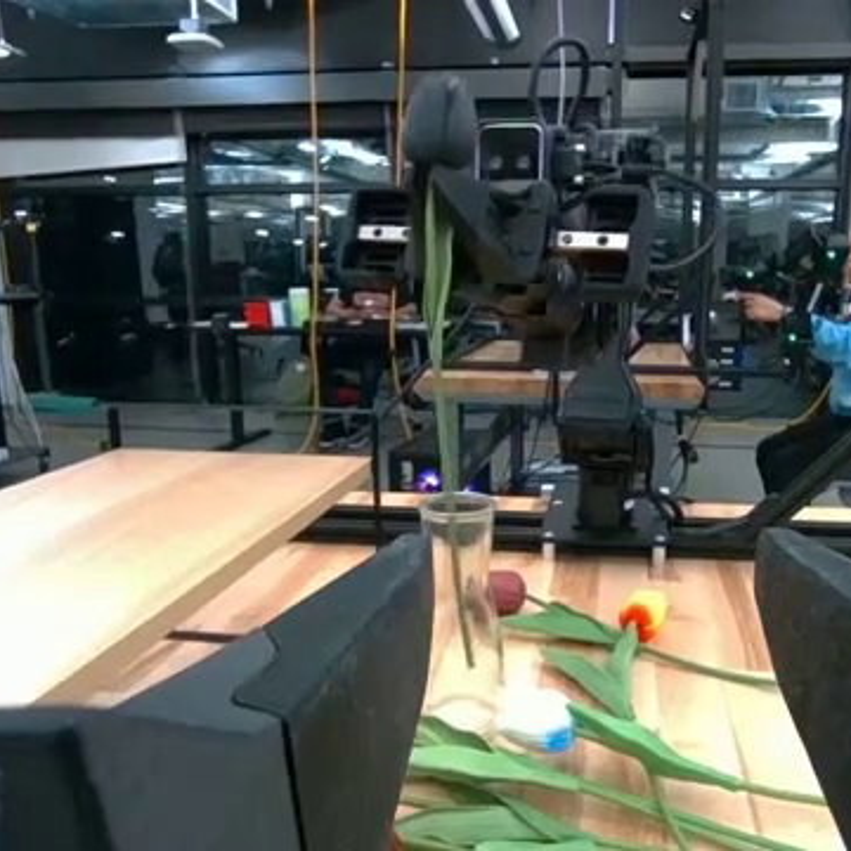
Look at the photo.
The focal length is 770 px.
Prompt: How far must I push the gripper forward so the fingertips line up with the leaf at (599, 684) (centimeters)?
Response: It's 32.5 centimetres.

